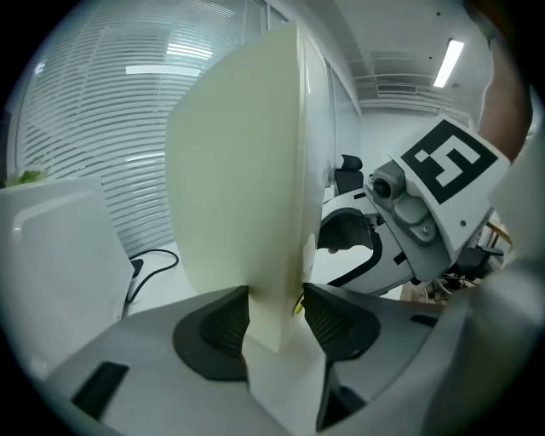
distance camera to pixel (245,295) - 8.4cm
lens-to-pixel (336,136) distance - 130.4cm
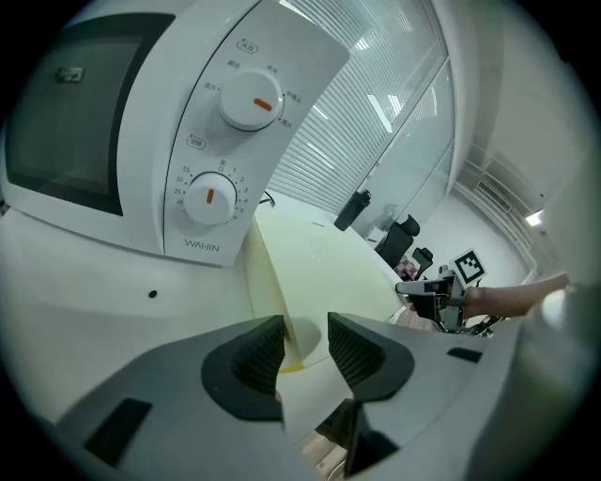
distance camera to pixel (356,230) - 121.7cm
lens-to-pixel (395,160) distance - 81.0cm
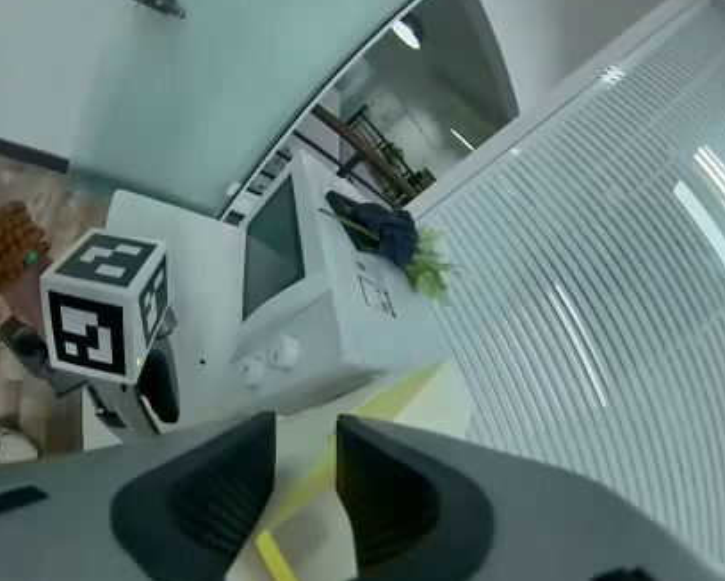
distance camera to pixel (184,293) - 39.9cm
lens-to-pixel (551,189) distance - 55.5cm
